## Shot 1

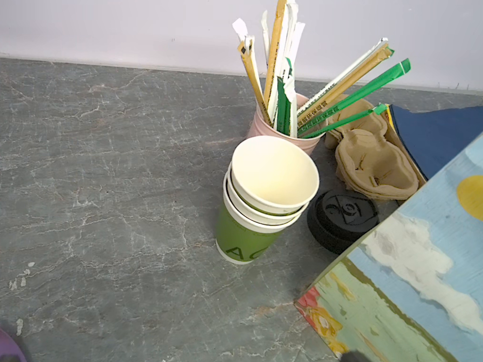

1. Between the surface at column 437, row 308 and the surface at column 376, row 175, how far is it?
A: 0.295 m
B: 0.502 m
A
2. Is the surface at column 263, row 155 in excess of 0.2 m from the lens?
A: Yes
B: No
A
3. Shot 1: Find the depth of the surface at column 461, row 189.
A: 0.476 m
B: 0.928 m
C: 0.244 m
C
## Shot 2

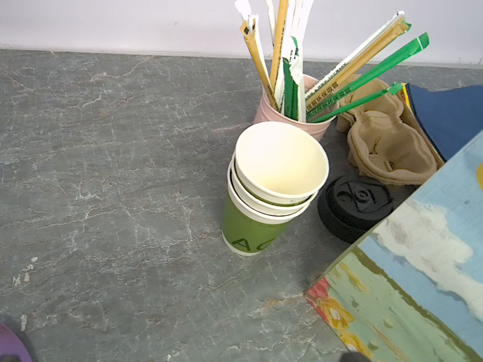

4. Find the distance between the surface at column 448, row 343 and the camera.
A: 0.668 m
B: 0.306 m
B
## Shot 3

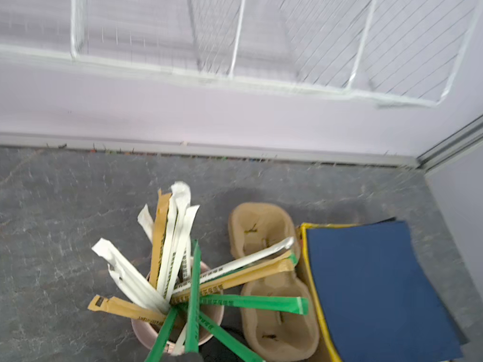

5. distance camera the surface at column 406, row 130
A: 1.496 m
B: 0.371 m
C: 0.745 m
C
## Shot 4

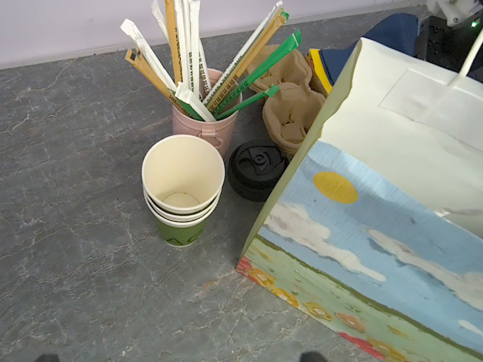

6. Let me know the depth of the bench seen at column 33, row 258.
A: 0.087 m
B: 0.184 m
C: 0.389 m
C
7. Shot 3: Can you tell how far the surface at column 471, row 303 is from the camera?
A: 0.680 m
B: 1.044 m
A
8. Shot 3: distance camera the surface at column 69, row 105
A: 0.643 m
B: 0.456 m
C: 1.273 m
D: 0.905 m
B
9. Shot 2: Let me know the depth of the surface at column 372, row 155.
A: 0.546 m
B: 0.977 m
A
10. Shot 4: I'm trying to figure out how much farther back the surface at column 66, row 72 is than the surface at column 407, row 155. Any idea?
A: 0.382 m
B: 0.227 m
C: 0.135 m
B
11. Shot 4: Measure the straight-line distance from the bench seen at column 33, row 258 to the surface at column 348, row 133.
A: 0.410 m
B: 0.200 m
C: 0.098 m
A
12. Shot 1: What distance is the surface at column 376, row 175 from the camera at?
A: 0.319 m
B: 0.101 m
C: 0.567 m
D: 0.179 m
C
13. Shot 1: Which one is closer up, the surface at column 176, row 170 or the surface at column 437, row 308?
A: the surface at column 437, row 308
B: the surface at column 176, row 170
A
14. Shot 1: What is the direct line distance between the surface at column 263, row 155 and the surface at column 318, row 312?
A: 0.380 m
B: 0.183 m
B
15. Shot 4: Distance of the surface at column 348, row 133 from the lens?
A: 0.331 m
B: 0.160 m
A
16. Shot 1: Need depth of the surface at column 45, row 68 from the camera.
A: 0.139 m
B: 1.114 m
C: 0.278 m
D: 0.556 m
D
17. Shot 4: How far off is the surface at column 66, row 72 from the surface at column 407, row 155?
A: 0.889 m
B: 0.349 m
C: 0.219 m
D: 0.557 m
D
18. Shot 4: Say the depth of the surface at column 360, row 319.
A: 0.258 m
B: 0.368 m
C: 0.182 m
B
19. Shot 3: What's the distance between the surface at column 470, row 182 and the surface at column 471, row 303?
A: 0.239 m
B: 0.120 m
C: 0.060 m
A
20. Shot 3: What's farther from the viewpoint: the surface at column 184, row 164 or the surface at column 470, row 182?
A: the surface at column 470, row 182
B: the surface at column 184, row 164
A
